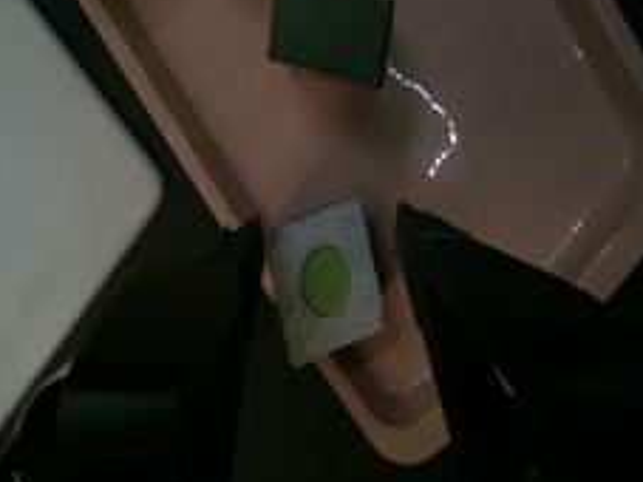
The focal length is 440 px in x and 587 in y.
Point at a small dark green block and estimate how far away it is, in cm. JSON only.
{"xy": [324, 29], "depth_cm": 13.3}
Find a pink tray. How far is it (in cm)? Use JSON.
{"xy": [519, 106], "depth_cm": 16.7}
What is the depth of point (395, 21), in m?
0.17
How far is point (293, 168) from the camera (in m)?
0.17
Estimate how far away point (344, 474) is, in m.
0.19
